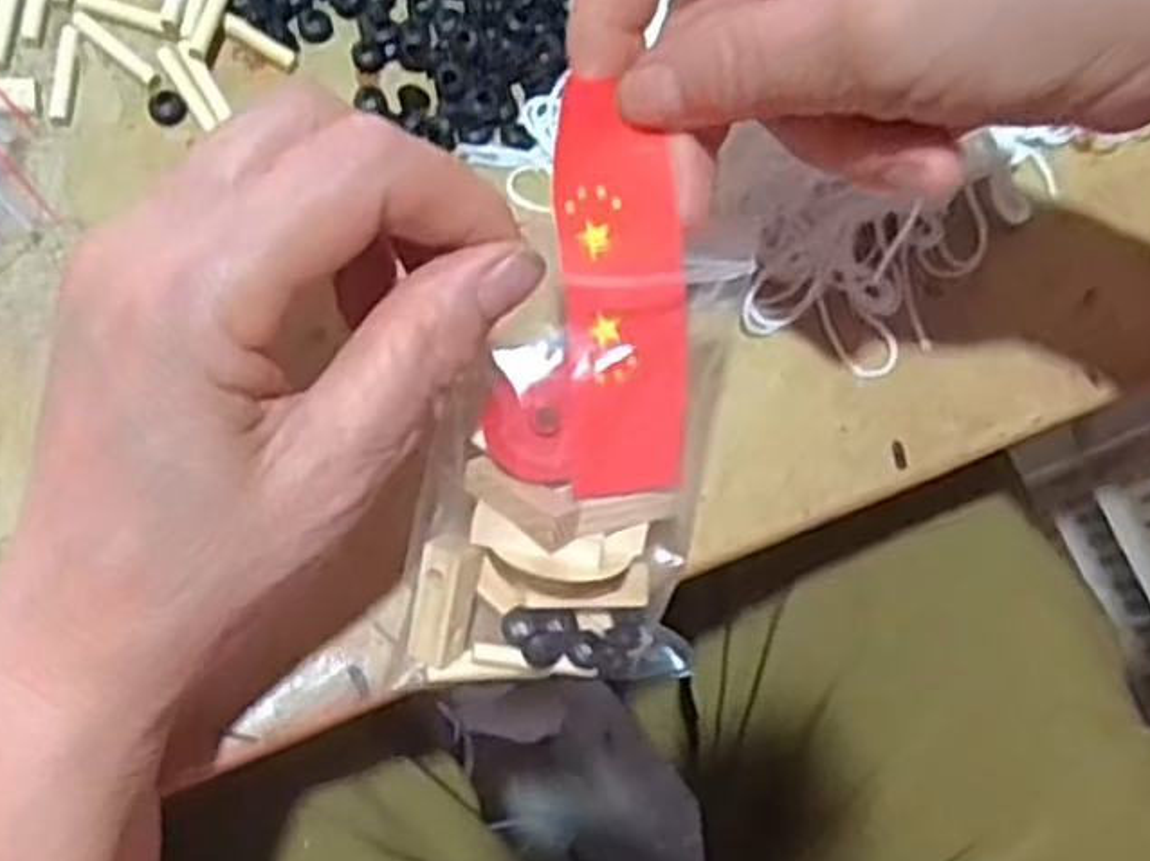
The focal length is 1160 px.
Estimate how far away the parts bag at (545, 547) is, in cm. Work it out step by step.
Edges: (692, 257), (625, 679)
Real size ≈ 10.0 cm
Apparent size = √((692 - 625)² + (679 - 257)²) = 427 px
Distance = focal length · real size / apparent size = 1160 · 10.0 / 427 = 27.2 cm
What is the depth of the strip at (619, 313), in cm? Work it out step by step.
Edges: (608, 80), (630, 495)
Real size ≈ 9.1 cm
Apparent size = √((630 - 608)² + (495 - 80)²) = 416 px
Distance = focal length · real size / apparent size = 1160 · 9.1 / 416 = 25.4 cm
